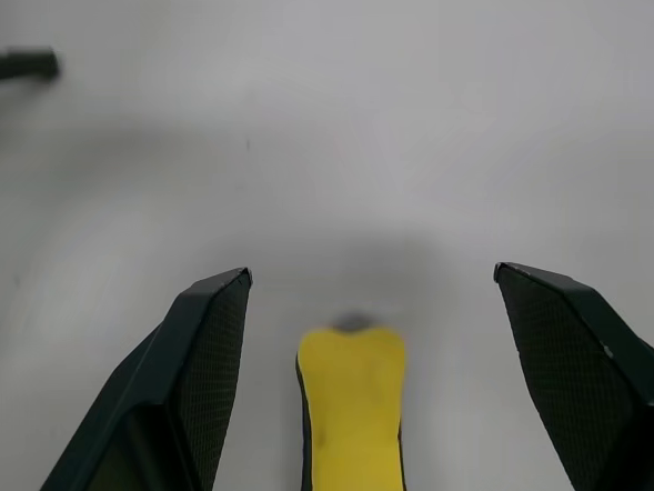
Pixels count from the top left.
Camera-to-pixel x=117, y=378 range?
0.063 m
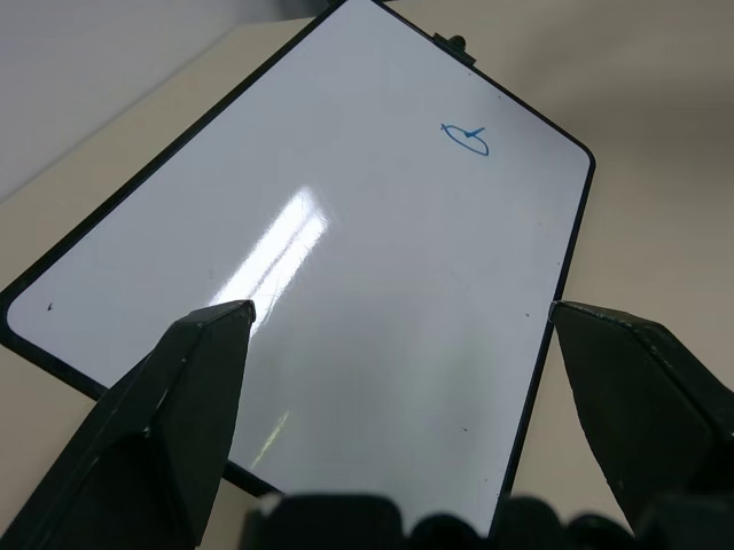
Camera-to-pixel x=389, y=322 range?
0.188 m
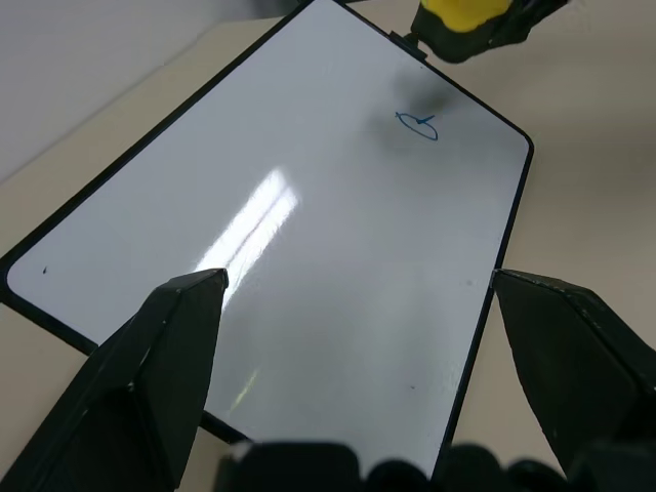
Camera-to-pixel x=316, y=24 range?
0.261 m
